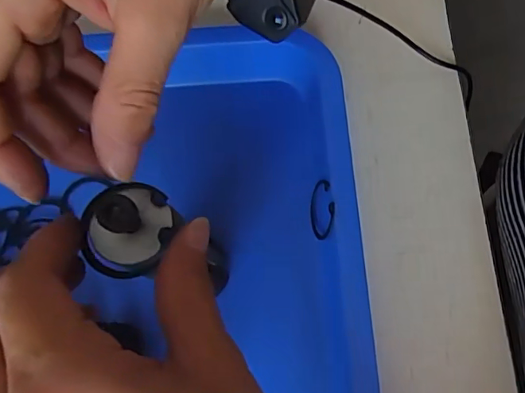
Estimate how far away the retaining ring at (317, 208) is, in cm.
29.5
